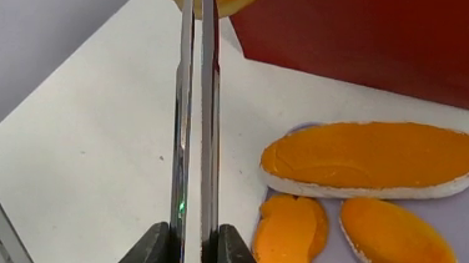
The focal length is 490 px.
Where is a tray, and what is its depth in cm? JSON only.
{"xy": [465, 217], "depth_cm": 45.5}
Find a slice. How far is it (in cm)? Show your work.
Pixel: (379, 160)
Edges: (372, 122), (372, 196)
Span in the image = 196 - 122 = 74 px
True span ≈ 7.3 cm
Depth = focal length × true span / span in the image = 490 × 7.3 / 74 = 48.3 cm
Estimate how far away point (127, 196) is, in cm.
60.1
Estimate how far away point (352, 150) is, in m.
0.469
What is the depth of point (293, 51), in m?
0.548
